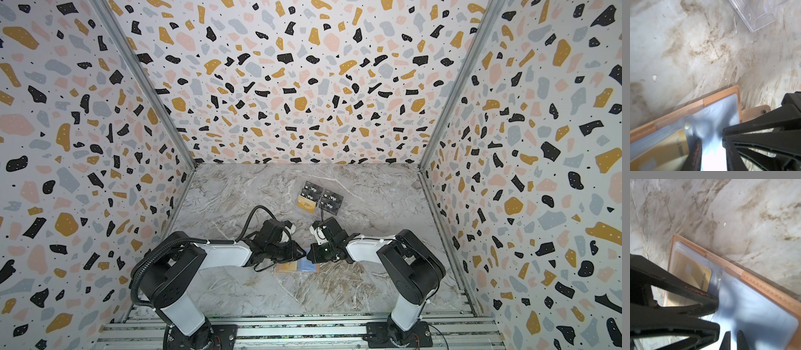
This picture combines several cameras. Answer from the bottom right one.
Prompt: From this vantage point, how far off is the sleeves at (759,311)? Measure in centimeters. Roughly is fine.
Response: About 8 cm.

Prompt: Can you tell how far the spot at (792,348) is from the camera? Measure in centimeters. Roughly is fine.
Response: About 7 cm.

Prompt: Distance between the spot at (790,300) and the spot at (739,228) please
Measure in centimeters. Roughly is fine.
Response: About 6 cm.

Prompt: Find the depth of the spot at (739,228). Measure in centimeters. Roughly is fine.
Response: About 10 cm.

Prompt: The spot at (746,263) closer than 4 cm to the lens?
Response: No.

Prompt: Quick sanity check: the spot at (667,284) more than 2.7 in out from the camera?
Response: Yes.

